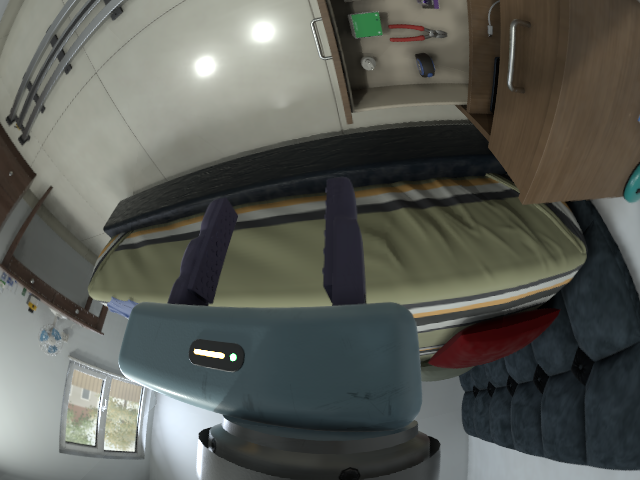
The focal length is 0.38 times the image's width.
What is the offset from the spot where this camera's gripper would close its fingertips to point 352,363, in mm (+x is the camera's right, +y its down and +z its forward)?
(3, 51, -68)

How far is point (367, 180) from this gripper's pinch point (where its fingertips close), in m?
0.60

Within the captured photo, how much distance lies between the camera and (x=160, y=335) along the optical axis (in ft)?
0.21

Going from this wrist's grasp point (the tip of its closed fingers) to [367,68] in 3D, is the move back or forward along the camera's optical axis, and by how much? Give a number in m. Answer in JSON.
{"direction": "forward", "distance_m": 0.426}

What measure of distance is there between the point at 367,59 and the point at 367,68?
0.03 meters

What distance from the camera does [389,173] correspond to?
658 mm

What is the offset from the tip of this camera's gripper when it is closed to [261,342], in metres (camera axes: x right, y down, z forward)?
(-0.019, 0.050, -0.060)

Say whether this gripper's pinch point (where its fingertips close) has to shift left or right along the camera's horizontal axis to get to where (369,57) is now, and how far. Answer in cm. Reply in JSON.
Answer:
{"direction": "right", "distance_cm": 13.1}

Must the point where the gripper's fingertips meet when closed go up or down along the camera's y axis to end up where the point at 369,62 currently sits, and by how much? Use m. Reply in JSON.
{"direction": "up", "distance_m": 0.451}

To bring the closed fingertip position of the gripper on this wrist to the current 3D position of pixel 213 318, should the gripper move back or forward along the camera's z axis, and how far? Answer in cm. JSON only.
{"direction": "back", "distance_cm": 5.3}

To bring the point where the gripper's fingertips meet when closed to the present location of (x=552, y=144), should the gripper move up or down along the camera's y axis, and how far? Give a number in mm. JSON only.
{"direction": "up", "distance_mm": 110}

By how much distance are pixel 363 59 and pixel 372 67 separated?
1.42 inches

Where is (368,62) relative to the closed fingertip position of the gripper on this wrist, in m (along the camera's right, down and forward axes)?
(0.124, -0.444, 0.390)

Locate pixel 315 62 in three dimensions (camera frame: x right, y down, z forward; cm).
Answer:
(-1.5, -57.4, 63.3)

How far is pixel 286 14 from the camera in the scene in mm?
496

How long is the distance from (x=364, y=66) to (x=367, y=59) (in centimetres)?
2.6

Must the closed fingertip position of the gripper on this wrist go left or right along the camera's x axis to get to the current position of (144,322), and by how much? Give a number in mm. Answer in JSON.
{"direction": "left", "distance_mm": 67}

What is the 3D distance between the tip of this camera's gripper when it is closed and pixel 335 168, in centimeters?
59.0

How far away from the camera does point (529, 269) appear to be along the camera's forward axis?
0.42 m

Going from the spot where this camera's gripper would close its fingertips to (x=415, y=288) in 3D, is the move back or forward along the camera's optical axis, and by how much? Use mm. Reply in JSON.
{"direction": "forward", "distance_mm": 367}
